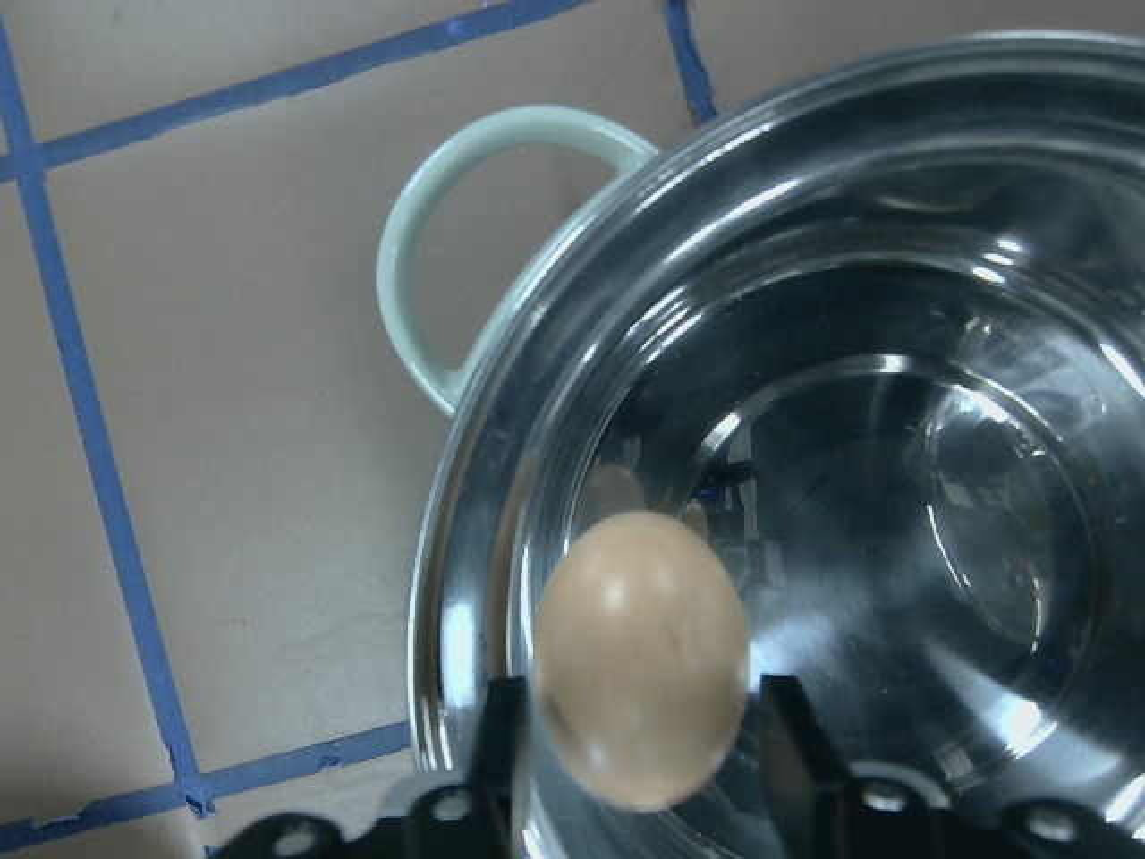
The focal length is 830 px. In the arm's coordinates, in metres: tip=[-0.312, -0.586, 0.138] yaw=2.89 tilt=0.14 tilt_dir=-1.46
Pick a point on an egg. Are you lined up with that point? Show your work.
Egg: at (637, 684)
Where the gripper would land: (641, 729)
Gap right in the image: about -0.001 m
Gap up in the image: about 0.013 m
Image right, in the arm's axes = (cos(yaw), sin(yaw)) = (cos(2.89), sin(2.89)) = (-0.969, 0.249)
Image up, in the arm's axes = (-sin(yaw), cos(yaw)) = (-0.249, -0.969)
Move = gap right * image right + gap up * image up = -0.001 * (-0.969, 0.249) + 0.013 * (-0.249, -0.969) = (-0.002, -0.013) m
Goal = tip + move = (-0.312, -0.586) + (-0.002, -0.013) = (-0.314, -0.599) m
Length of the move = sqrt((-0.002)^2 + (-0.013)^2) = 0.013 m
Lined up (within 0.02 m)? 0.013 < 0.02, so yes
